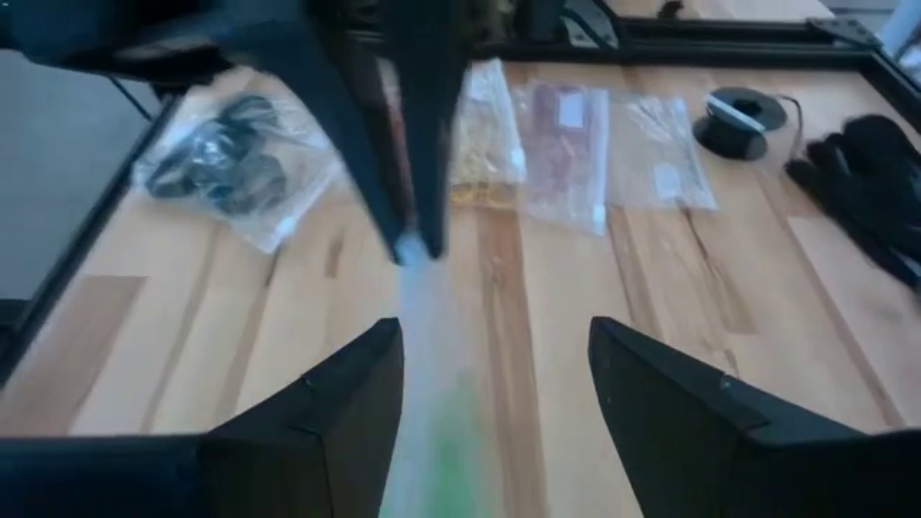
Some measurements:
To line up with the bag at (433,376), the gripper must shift left.
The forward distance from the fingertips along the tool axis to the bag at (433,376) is 15.1 cm.
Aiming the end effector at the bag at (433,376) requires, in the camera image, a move down.
